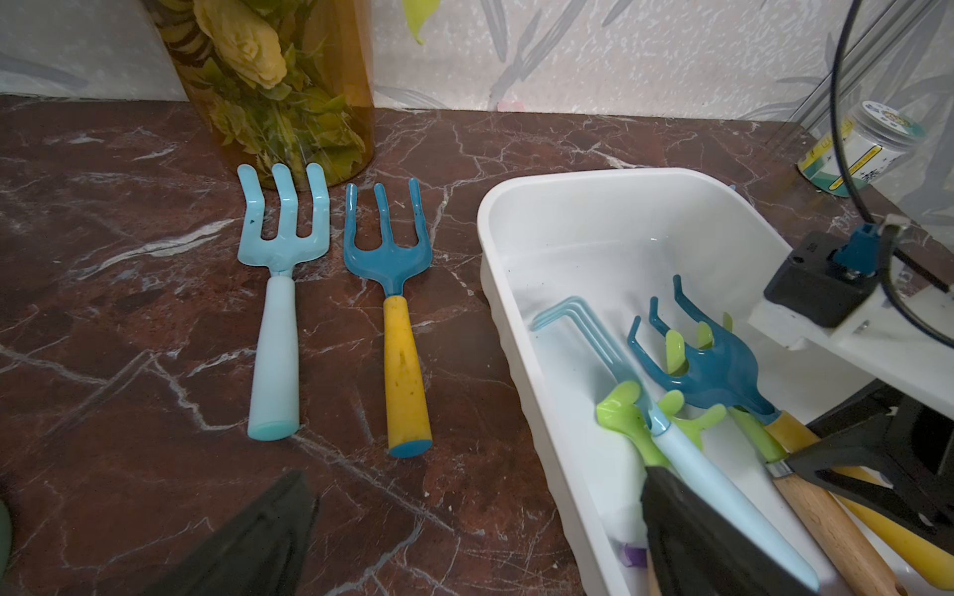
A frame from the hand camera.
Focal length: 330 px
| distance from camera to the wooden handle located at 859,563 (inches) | 7.9 |
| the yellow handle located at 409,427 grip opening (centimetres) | 2.3 |
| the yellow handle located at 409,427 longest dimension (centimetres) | 10.1 |
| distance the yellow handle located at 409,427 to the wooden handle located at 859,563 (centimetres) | 28.1 |
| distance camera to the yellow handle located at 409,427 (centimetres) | 19.3 |
